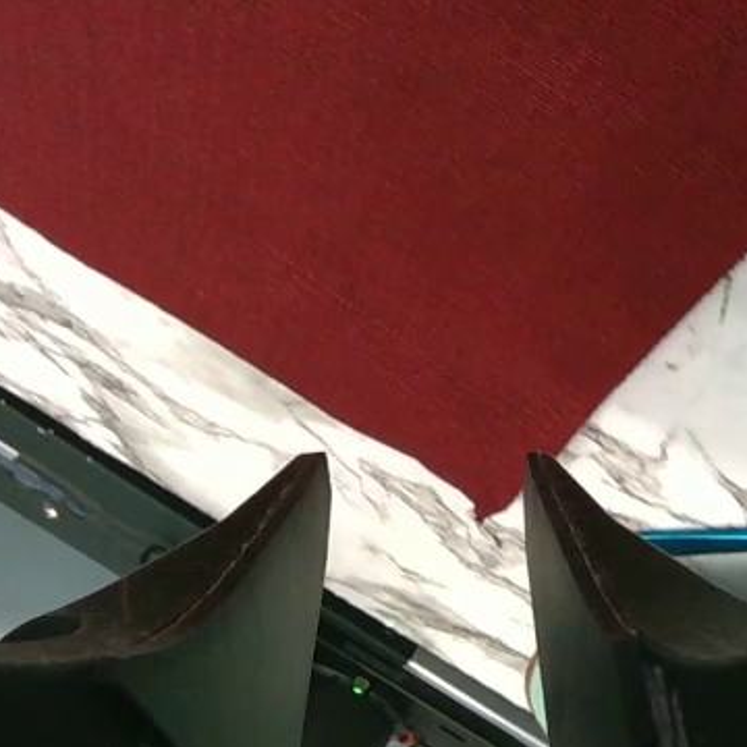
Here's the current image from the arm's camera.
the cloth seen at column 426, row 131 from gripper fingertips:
7.2 centimeters.
